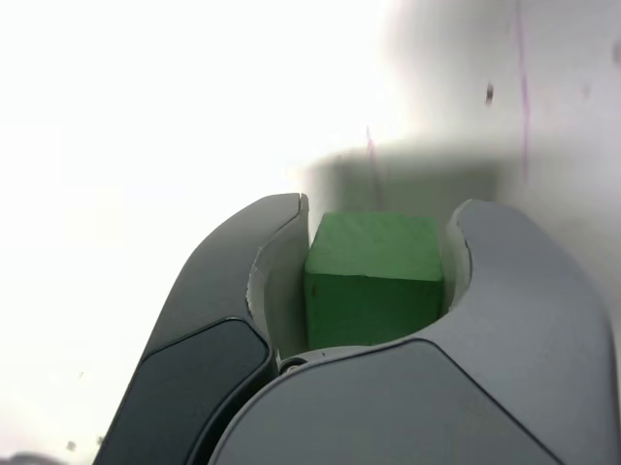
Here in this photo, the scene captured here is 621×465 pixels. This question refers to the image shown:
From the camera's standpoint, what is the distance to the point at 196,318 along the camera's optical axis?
7.5cm

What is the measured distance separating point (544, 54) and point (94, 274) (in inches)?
10.37

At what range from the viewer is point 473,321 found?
0.209 ft

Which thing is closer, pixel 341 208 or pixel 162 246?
pixel 341 208

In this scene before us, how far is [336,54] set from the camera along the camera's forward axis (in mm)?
151

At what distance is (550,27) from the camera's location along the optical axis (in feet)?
0.435

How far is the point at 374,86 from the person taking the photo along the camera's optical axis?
15.4 cm

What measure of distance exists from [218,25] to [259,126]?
1.70 inches

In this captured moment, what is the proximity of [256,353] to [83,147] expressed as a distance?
0.179 meters

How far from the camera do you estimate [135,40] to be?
0.535 ft

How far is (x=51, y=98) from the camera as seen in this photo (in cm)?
18.5

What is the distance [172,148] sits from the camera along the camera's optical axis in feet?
0.609

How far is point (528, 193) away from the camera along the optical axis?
0.164 m

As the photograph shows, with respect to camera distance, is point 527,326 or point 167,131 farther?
point 167,131

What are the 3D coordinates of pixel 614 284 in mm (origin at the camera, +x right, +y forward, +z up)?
(144, 176, -24)

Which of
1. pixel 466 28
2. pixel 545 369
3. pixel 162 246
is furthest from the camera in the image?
pixel 162 246

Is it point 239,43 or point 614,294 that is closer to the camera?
point 239,43

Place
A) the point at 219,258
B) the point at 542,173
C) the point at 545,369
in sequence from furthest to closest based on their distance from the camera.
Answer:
1. the point at 542,173
2. the point at 219,258
3. the point at 545,369

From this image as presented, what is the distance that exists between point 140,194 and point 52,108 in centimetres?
5.8

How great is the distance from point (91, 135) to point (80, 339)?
16.8cm

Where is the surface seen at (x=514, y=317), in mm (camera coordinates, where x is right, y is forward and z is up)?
(35, 63, -14)

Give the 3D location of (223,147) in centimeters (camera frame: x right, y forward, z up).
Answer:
(-4.0, 18.1, 4.1)

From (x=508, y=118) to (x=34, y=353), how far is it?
36.4 centimetres
